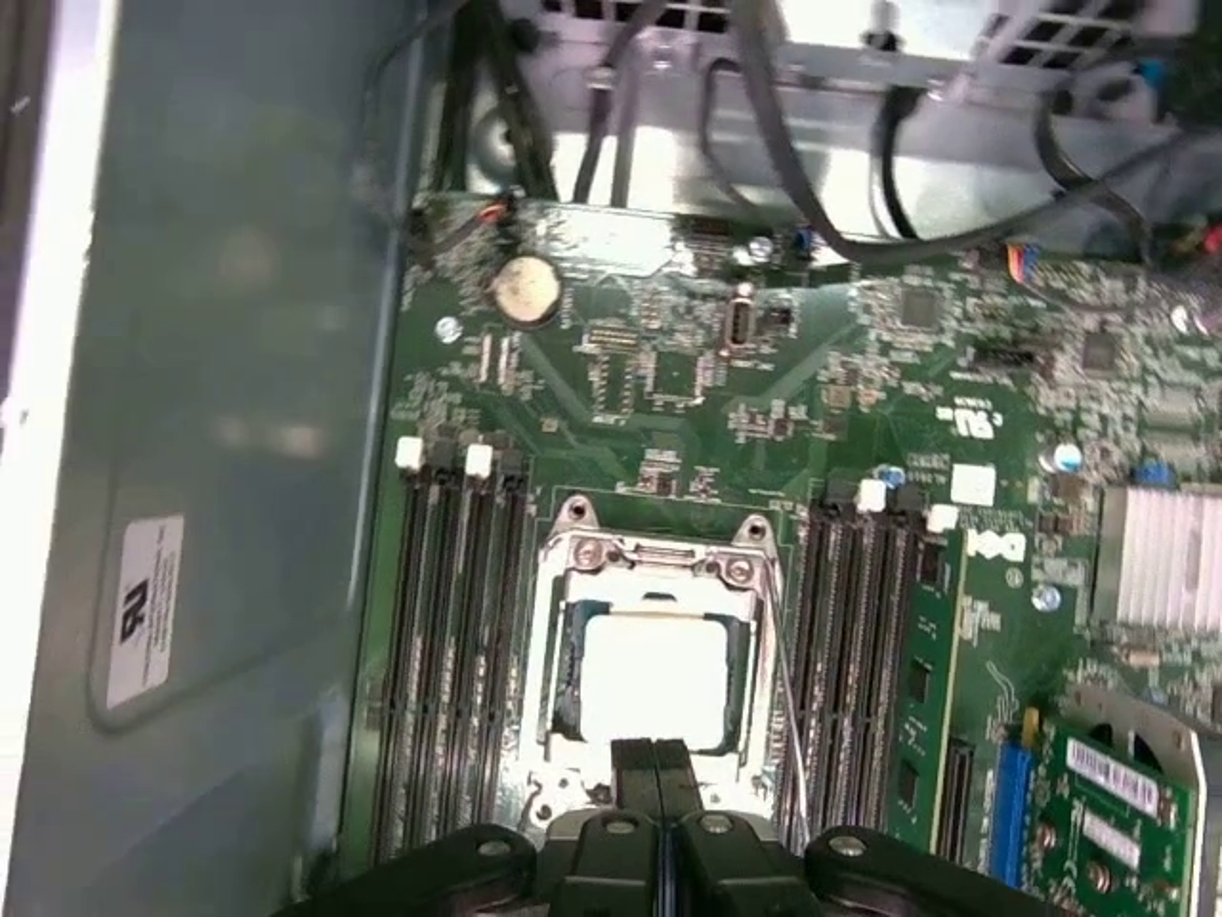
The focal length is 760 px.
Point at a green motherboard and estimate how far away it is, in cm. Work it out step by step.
Position in the image: (684, 402)
Endpoints: (374, 530), (1091, 599)
Size in pixels = sqrt((1091 - 374)**2 + (599 - 530)**2) = 720 px
Actual size ~ 22.5 cm
Distance = focal length * actual size / size in pixels = 760 * 22.5 / 720 = 23.8 cm
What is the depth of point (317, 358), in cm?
18.8
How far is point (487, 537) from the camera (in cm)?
23.3
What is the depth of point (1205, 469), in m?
0.235
